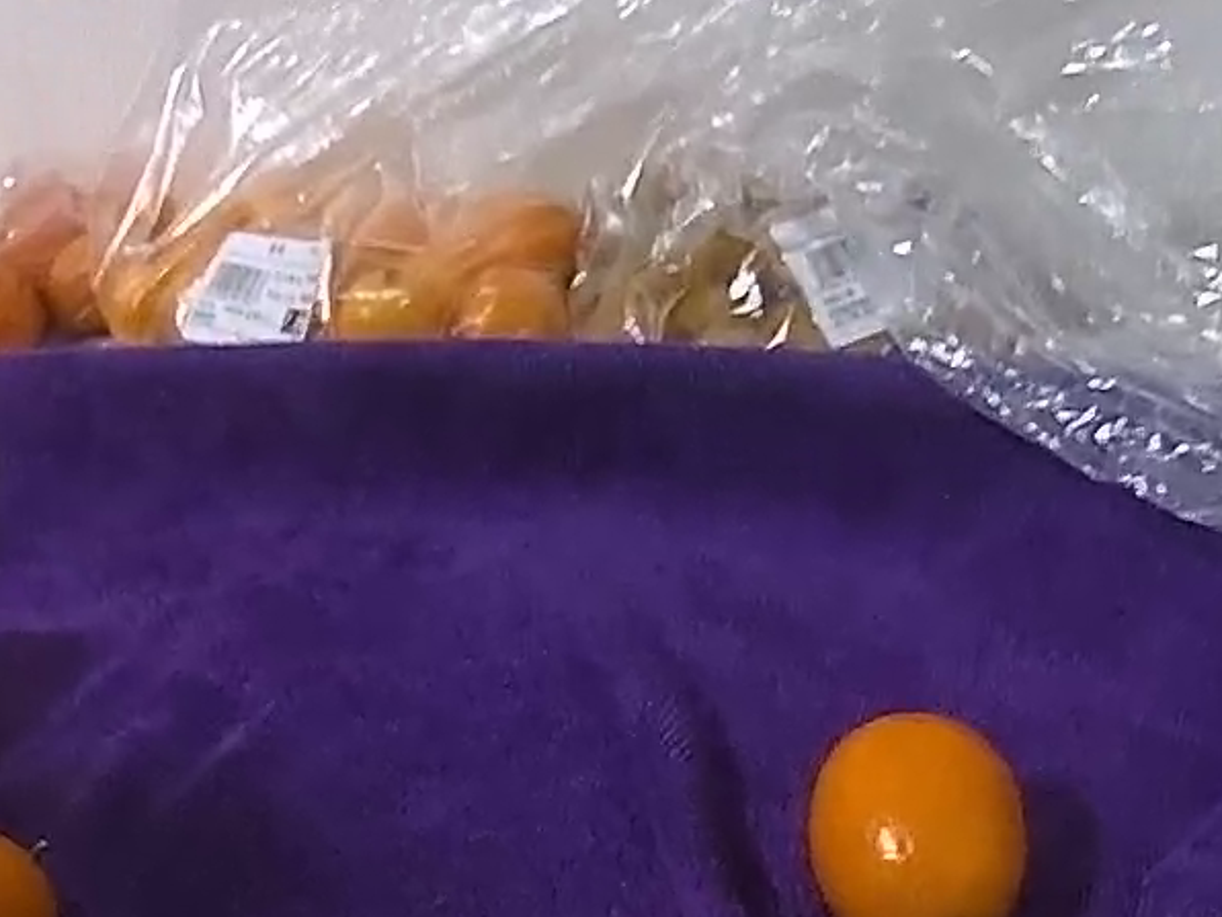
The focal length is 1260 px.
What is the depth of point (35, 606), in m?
0.27
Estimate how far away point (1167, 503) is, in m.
0.21
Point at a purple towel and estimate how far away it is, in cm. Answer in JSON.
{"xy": [476, 663], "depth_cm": 23.9}
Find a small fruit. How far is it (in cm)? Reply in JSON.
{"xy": [921, 829], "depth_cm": 16.8}
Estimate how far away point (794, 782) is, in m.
0.21
